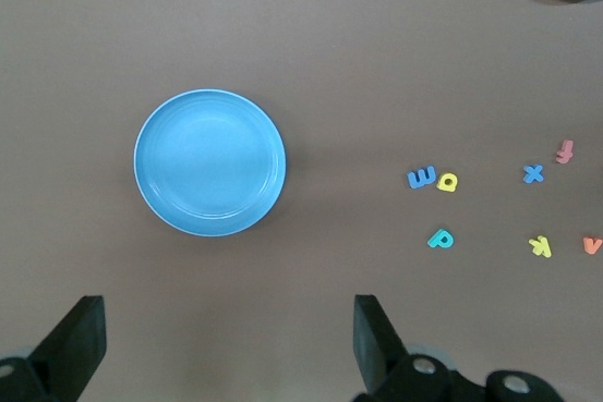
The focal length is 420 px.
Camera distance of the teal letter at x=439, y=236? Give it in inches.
23.6 in
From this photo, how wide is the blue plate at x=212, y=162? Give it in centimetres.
19.9 cm
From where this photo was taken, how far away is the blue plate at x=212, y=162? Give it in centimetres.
57.1 cm
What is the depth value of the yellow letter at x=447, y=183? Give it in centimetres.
58.8 cm
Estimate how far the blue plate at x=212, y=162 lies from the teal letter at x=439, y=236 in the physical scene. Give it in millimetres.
340 mm
